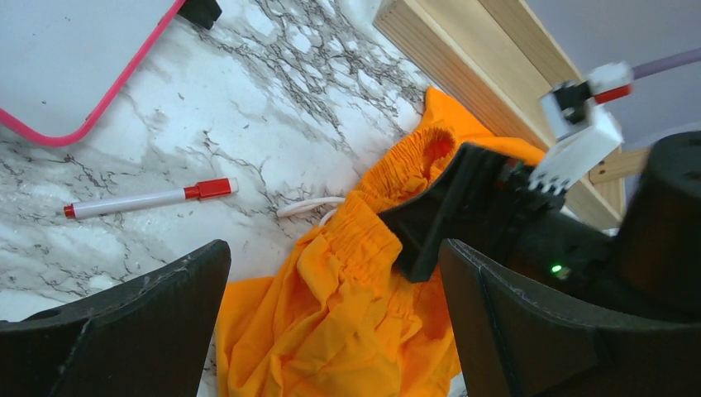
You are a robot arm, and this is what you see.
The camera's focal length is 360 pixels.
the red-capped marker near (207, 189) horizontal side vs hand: Left.
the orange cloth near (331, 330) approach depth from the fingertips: 0.7 cm.
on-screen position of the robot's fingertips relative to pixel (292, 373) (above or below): Above.
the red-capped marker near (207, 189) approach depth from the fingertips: 10.1 cm.
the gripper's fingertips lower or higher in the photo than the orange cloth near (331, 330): Higher.
